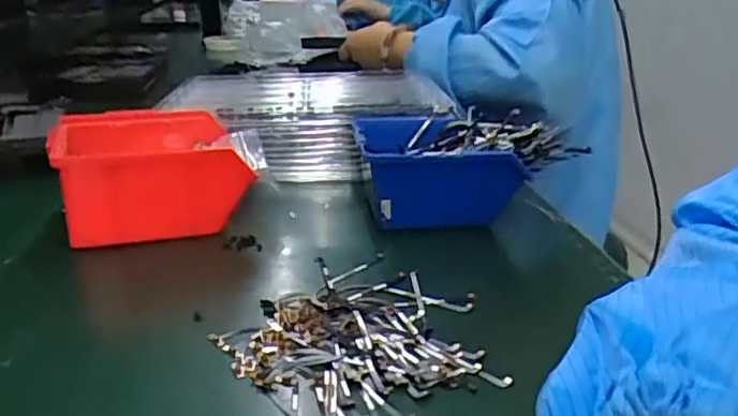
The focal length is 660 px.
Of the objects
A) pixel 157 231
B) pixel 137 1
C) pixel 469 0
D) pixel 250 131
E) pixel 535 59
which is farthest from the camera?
pixel 137 1

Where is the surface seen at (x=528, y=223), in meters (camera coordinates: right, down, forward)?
(0.120, 0.012, 0.499)

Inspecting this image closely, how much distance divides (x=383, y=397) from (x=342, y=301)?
90 mm

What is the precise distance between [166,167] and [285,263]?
0.101 meters

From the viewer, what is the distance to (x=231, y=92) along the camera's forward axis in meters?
0.711

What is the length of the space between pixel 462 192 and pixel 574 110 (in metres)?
0.387

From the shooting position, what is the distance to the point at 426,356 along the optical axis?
33.1 cm

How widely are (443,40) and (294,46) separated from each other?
1.331ft

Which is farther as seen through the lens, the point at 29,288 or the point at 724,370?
the point at 29,288

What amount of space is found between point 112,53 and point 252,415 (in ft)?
2.904

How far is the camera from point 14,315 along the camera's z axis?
0.377 metres

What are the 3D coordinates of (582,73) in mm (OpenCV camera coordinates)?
(272, -171, 844)

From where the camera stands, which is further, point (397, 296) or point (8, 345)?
point (397, 296)

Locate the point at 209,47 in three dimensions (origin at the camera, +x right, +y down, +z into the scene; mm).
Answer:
(-291, -293, 1212)

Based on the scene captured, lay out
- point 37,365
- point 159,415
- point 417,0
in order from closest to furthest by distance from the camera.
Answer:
point 159,415 → point 37,365 → point 417,0

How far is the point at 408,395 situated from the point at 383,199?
18.9cm

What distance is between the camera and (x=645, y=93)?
1942mm

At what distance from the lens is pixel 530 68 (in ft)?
2.351

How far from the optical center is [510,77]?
0.721 meters

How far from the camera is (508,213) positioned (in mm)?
490

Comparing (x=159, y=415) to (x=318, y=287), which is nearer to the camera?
(x=159, y=415)

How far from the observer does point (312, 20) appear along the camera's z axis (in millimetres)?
1075

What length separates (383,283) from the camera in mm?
405
